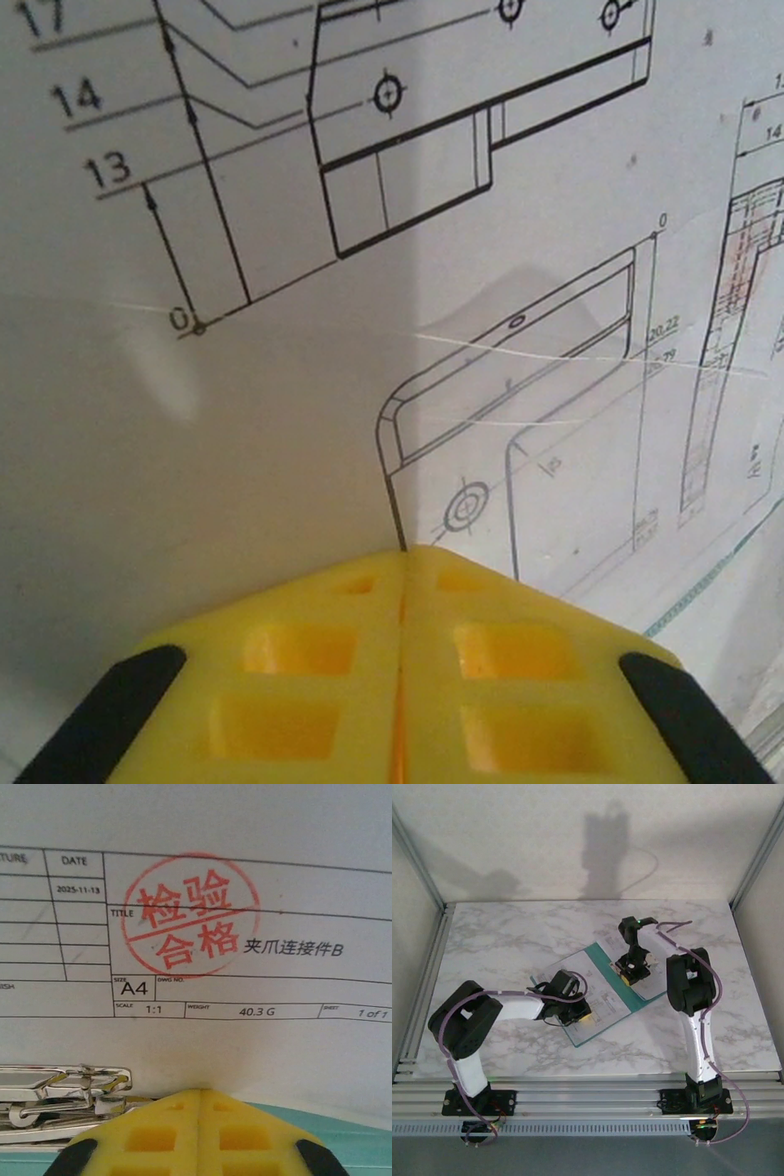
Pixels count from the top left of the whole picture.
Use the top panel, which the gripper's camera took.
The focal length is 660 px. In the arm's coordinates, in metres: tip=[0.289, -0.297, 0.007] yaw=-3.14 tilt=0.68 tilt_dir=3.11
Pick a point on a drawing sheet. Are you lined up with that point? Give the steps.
Drawing sheet: pixel (280, 398)
Where the gripper would land if lowered straight down: (390, 571)
Gap right in the image: about -0.015 m
Gap up in the image: about 0.036 m
Image right, in the arm's axes = (cos(yaw), sin(yaw)) = (cos(-3.14), sin(-3.14)) = (-1.000, -0.002)
Image up, in the arm's axes = (-sin(yaw), cos(yaw)) = (0.002, -1.000)
Move = gap right * image right + gap up * image up = -0.015 * (-1.000, -0.002) + 0.036 * (0.002, -1.000) = (0.015, -0.036) m
Goal = tip + move = (0.289, -0.297) + (0.015, -0.036) = (0.304, -0.333) m
Length of the move = sqrt(0.015^2 + (-0.036)^2) = 0.039 m
Lined up (within 0.02 m)? 0.039 >= 0.02, so no
